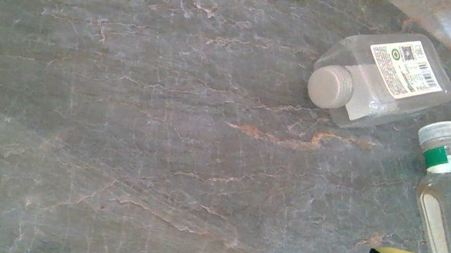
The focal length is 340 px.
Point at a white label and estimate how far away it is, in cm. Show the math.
Position in the image: (402, 63)
Edges: (394, 43), (417, 94)
Span in the image = √((417 - 394)² + (94 - 43)²) = 56 px
Physical span ≈ 5.8 cm
Depth = focal length · physical span / span in the image = 340 · 5.8 / 56 = 35.2 cm
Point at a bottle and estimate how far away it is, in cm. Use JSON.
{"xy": [372, 80], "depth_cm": 31.1}
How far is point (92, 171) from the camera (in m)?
0.24
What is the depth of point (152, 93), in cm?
27.6
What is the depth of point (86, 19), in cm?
27.3
